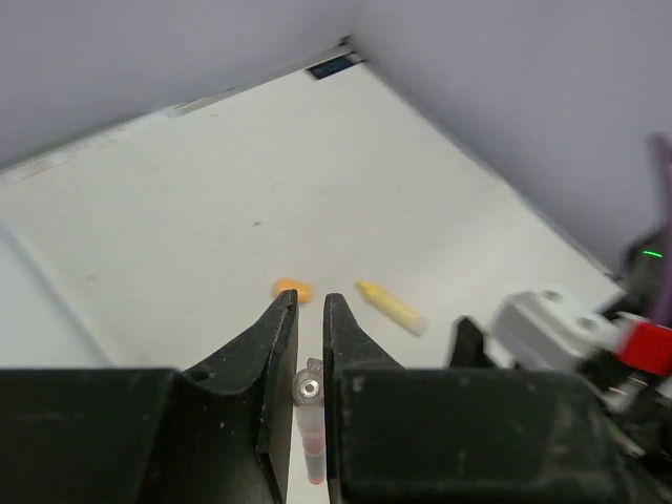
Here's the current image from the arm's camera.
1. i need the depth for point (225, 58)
641mm
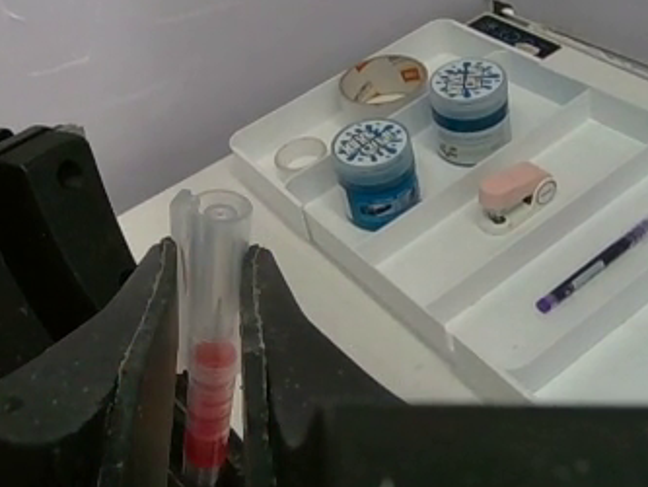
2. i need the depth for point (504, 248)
563mm
